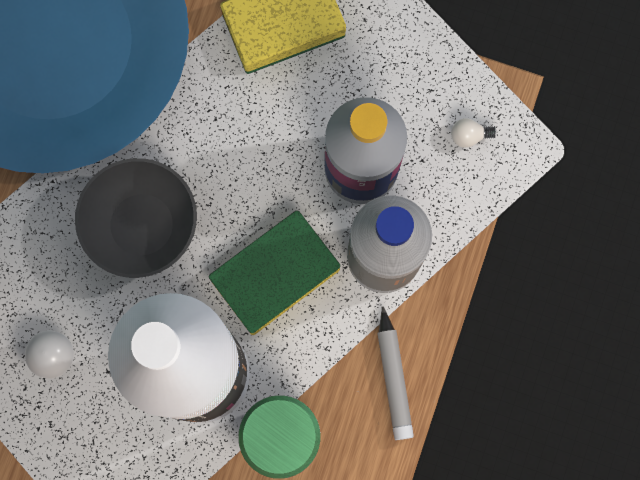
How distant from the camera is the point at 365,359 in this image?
1061mm

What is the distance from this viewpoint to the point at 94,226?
106.5 centimetres

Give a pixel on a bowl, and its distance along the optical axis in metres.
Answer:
(135, 218), 1.078 metres

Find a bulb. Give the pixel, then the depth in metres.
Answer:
(470, 132), 1.070 metres

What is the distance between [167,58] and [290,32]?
0.12m

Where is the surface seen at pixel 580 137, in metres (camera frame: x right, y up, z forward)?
(0.431, 0.169, 1.919)

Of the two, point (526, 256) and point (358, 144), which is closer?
point (358, 144)

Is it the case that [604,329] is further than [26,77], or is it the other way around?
[604,329]

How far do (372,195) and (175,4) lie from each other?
0.863 feet

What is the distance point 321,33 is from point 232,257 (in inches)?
8.91

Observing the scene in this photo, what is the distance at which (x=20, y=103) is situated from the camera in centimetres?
109.7

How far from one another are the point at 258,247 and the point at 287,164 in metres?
0.09

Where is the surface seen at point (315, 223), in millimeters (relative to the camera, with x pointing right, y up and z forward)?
(-4, 15, 1082)

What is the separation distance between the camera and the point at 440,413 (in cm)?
184.0

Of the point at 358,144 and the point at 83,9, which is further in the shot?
the point at 83,9

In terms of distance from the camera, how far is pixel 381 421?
41.37 inches

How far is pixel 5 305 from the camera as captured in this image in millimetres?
1068

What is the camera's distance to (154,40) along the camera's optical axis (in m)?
1.10

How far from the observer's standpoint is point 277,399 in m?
0.93
